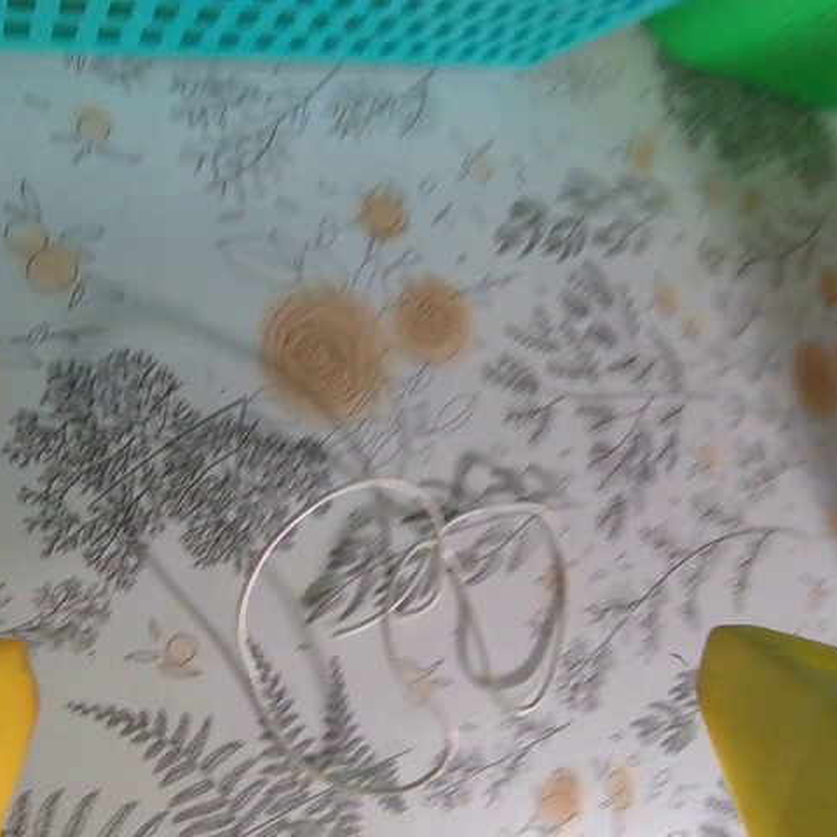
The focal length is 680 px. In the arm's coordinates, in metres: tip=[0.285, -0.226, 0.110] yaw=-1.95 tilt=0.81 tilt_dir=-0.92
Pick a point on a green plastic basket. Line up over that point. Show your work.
Green plastic basket: at (832, 53)
Spot straight below the gripper: (193, 624)
Gap right in the image: about 0.252 m
Gap up in the image: about 0.225 m
Image right, in the arm's axes = (cos(yaw), sin(yaw)) = (cos(-1.95), sin(-1.95)) = (-0.370, -0.929)
Image up, in the arm's axes = (-sin(yaw), cos(yaw)) = (0.929, -0.370)
Move = gap right * image right + gap up * image up = 0.252 * (-0.370, -0.929) + 0.225 * (0.929, -0.370) = (0.116, -0.317) m
Target = tip + move = (0.285, -0.226) + (0.116, -0.317) = (0.401, -0.543) m
Length of the move = sqrt(0.116^2 + (-0.317)^2) = 0.338 m
Already lined up (within 0.02 m)? 0.338 >= 0.02, so no
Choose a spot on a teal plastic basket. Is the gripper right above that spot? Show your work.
Teal plastic basket: at (480, 34)
Spot straight below the gripper: (193, 624)
Gap right in the image: about 0.071 m
Gap up in the image: about 0.173 m
Image right, in the arm's axes = (cos(yaw), sin(yaw)) = (cos(-1.95), sin(-1.95)) = (-0.370, -0.929)
Image up, in the arm's axes = (-sin(yaw), cos(yaw)) = (0.929, -0.370)
Move = gap right * image right + gap up * image up = 0.071 * (-0.370, -0.929) + 0.173 * (0.929, -0.370) = (0.134, -0.130) m
Target = tip + move = (0.285, -0.226) + (0.134, -0.130) = (0.419, -0.356) m
Length of the move = sqrt(0.134^2 + (-0.130)^2) = 0.187 m
Lined up (within 0.02 m)? 0.187 >= 0.02, so no
